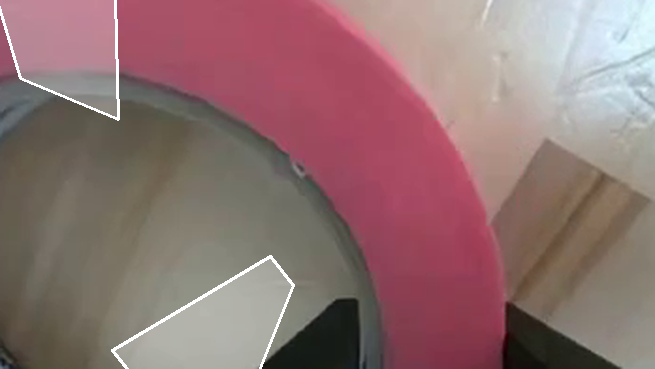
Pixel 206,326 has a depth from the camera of 11.4 centimeters.
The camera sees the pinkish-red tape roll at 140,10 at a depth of 7.5 centimeters.
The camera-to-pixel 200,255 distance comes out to 10.9 centimeters.
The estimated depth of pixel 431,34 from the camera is 9.6 centimeters.
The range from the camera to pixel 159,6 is 7.5 centimeters.
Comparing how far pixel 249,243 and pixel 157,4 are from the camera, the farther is pixel 249,243.
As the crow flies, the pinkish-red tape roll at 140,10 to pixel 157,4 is 0.2 centimeters.
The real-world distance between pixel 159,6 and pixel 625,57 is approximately 6.8 centimeters.
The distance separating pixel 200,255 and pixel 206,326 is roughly 1.5 centimeters.
